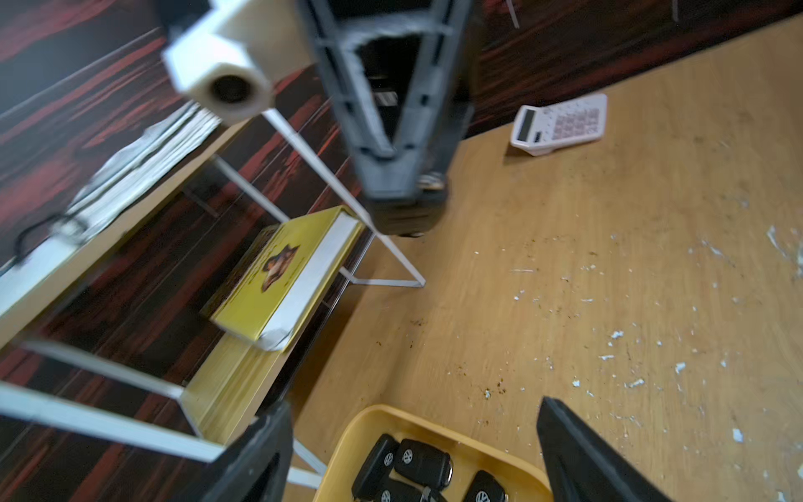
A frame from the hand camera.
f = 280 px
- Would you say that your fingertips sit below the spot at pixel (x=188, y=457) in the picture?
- No.
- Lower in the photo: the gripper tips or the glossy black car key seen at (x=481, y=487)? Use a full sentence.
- In the photo, the glossy black car key seen at (x=481, y=487) appears lower than the gripper tips.
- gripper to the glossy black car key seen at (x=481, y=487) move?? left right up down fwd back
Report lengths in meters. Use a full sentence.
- For the jaws to reach the glossy black car key seen at (x=481, y=487), they need to travel 0.061m right, 0.195m down and 0.072m forward.
